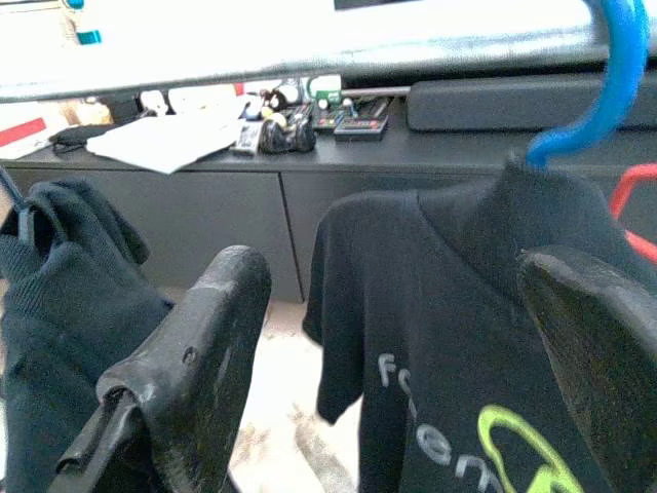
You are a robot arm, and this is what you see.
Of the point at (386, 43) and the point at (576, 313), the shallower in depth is the point at (576, 313).
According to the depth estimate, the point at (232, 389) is 74 mm from the camera.
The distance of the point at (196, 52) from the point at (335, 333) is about 295 mm.
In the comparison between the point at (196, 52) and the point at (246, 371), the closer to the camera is the point at (246, 371).
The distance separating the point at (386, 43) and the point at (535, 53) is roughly 49 mm.
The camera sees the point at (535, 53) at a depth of 134 mm.
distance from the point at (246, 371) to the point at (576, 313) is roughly 64 mm
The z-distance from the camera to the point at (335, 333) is 405 mm.
